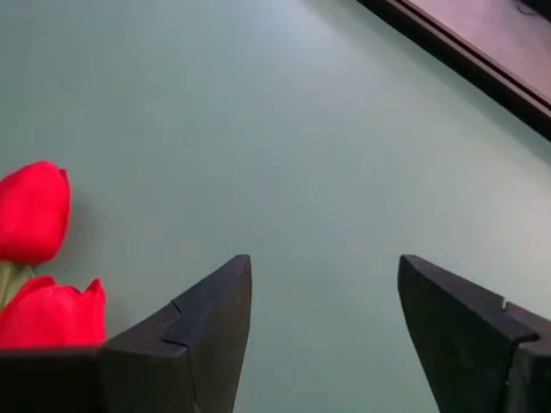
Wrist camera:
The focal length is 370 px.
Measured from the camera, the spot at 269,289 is 18 cm away.
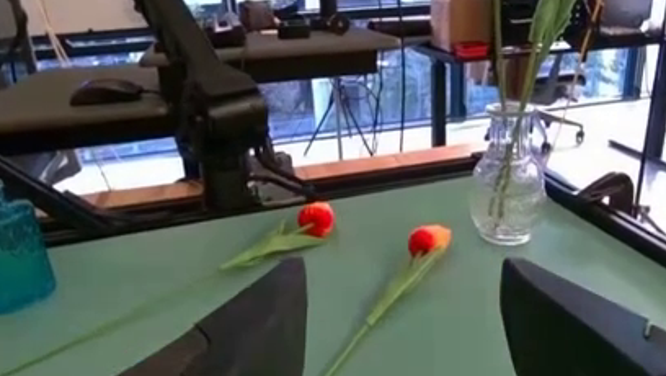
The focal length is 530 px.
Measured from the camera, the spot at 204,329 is 7 cm away.
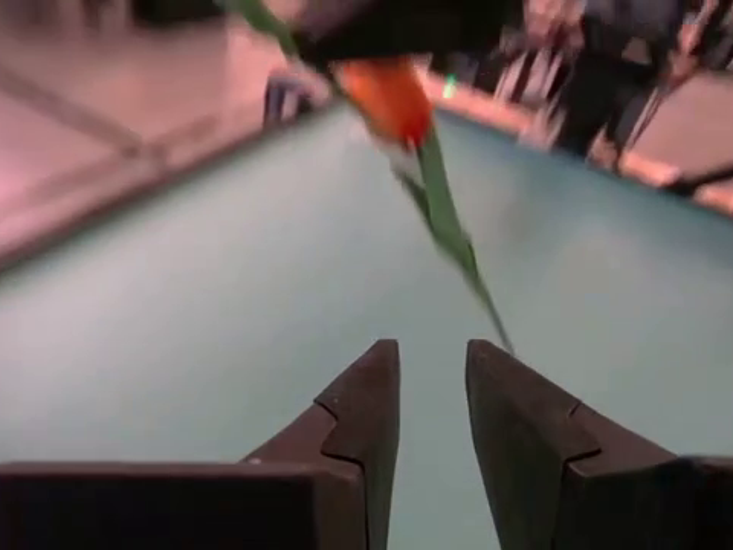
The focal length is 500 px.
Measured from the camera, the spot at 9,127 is 219 cm away.
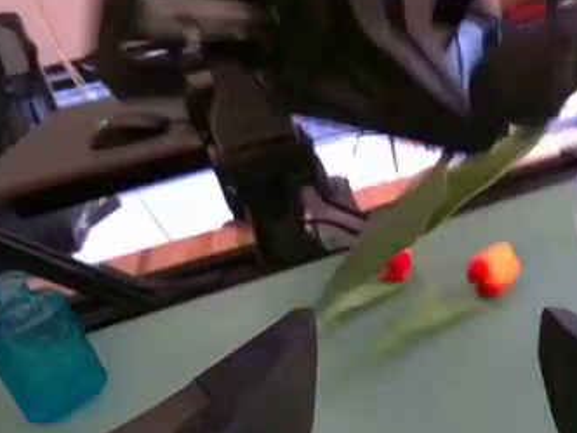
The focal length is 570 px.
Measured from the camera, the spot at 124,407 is 43 cm away.
